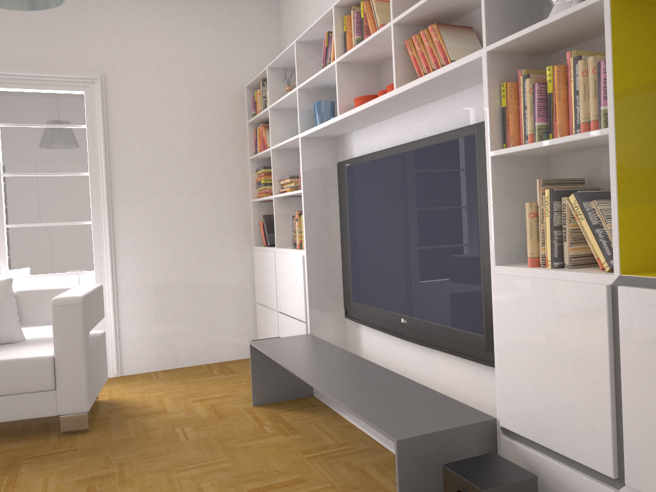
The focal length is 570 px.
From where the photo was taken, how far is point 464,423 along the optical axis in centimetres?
213

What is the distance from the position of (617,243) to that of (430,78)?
1142 mm

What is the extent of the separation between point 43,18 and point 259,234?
2.48 meters

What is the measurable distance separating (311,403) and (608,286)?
100 inches

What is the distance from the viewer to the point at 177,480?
8.98 ft

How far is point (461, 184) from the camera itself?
262 cm

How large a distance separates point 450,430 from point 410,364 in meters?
1.20

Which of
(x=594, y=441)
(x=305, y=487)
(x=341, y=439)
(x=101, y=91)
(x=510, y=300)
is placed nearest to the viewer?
(x=594, y=441)

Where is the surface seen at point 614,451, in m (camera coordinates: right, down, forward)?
(0.84, 0.64, 1.66)

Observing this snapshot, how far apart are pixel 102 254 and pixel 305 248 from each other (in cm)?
186

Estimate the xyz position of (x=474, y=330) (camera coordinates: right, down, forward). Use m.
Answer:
(0.67, 0.44, 2.59)

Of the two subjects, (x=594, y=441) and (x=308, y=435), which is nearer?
(x=594, y=441)

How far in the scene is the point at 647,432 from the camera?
1.55 metres

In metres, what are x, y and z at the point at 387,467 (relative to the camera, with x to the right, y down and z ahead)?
(0.29, 1.14, 2.77)

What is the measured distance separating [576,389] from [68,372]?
287cm

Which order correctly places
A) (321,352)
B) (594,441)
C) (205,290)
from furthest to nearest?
(205,290), (321,352), (594,441)

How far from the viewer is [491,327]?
2472 millimetres

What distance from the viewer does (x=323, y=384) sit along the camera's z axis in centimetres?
273

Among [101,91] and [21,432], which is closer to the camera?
[21,432]

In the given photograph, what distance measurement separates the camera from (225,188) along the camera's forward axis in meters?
5.11

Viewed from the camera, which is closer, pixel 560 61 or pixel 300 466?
pixel 560 61

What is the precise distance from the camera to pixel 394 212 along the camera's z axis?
3.20 meters

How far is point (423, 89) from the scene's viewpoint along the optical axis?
264 centimetres
